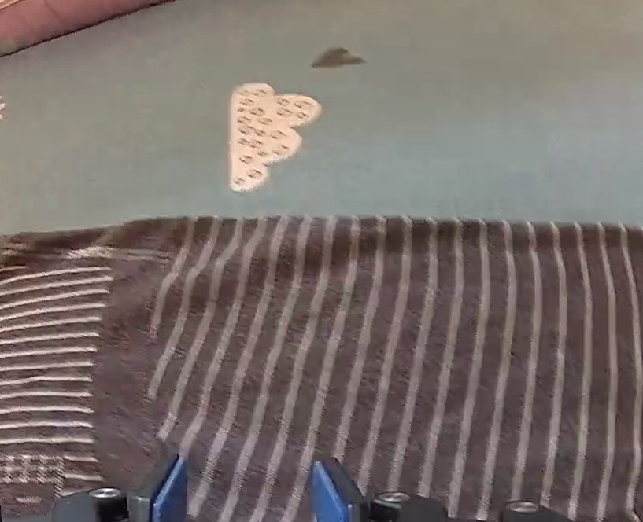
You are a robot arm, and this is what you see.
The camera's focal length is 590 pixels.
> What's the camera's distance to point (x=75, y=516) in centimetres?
Somewhere near 8.4cm.
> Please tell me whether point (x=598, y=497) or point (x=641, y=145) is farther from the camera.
That would be point (x=641, y=145).
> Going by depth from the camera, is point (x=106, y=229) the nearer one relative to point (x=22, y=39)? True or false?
true
